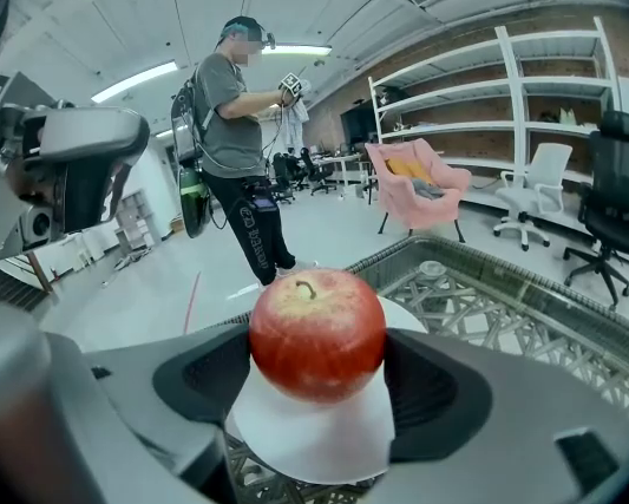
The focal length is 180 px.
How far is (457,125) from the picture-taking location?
1313 millimetres

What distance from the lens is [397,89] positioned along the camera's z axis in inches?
73.59

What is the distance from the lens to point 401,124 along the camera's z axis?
2094 millimetres

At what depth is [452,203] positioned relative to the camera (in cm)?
102.0

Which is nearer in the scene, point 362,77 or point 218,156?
point 218,156

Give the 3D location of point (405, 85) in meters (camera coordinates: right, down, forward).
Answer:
(1.376, -2.494, 1.853)

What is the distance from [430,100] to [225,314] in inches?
120.54

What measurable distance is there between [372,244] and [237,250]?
4.623 feet

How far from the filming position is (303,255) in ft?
5.117

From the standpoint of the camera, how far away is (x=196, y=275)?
1.605 meters

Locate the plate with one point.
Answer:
(312, 439)

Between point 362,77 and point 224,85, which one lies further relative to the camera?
point 362,77

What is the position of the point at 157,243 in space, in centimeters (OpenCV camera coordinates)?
(-349.1, -12.3, 323.3)

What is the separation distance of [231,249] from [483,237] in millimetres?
2511

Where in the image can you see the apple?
(318,332)

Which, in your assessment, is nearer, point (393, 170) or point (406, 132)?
point (393, 170)

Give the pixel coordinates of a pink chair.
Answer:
(425, 177)

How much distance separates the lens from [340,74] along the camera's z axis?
283.8 centimetres

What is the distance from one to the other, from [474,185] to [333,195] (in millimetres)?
2384

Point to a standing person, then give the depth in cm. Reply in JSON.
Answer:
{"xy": [234, 136], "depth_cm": 67.6}

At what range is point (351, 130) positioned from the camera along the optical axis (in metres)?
3.095
